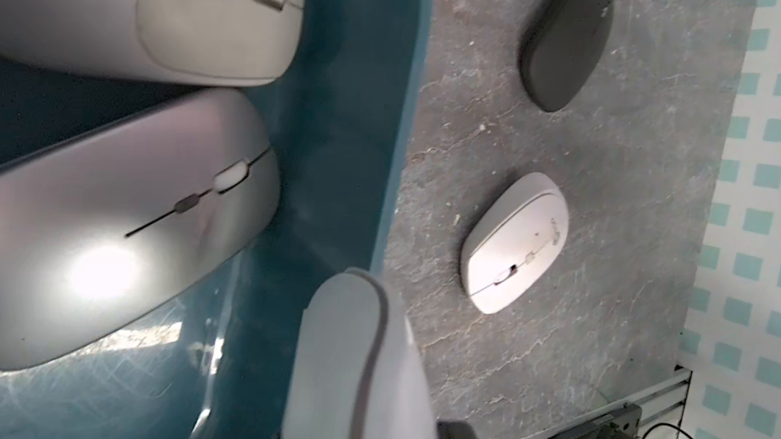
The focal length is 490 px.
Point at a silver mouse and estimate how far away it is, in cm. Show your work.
Location: (64, 243)
Opposite edges: (56, 145), (131, 321)
Size in pixels = √((131 − 56)² + (321 − 145)²) = 191 px
Actual size ≈ 5.4 cm
Depth = focal length × actual size / size in pixels = 490 × 5.4 / 191 = 13.9 cm
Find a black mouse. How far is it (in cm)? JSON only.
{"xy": [566, 43], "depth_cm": 30.5}
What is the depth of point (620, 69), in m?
0.406
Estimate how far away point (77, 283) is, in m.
0.139
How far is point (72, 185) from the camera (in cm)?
13.7
